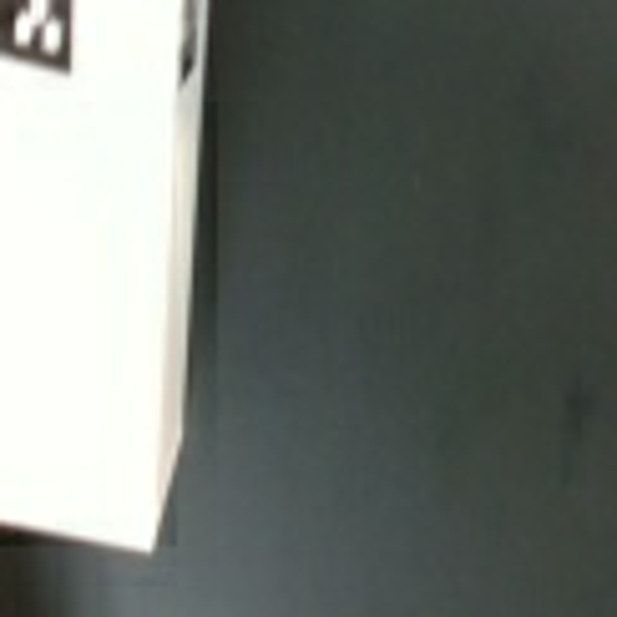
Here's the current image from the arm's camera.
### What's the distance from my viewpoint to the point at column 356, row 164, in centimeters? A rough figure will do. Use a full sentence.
The point at column 356, row 164 is at a depth of 18 cm.

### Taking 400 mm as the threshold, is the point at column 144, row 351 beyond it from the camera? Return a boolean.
False

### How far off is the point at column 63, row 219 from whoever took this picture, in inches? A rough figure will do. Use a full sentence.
The point at column 63, row 219 lies at roughly 6 in from the camera.

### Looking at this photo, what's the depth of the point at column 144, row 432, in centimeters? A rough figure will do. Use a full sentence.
In this image, the depth of the point at column 144, row 432 is roughly 16 cm.

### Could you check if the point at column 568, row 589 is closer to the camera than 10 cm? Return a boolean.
False

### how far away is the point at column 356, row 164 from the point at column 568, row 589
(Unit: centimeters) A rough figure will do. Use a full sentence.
The straight-line distance between the point at column 568, row 589 and the point at column 356, row 164 is 8 cm.

